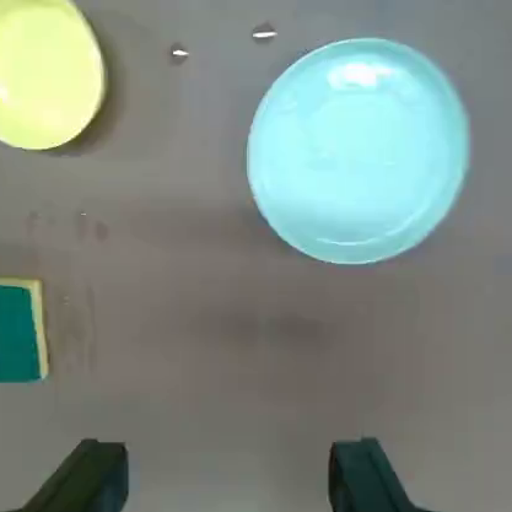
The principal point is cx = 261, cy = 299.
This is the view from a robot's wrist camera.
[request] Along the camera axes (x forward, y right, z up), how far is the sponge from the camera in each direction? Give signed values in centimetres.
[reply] (44.4, -24.3, -0.6)
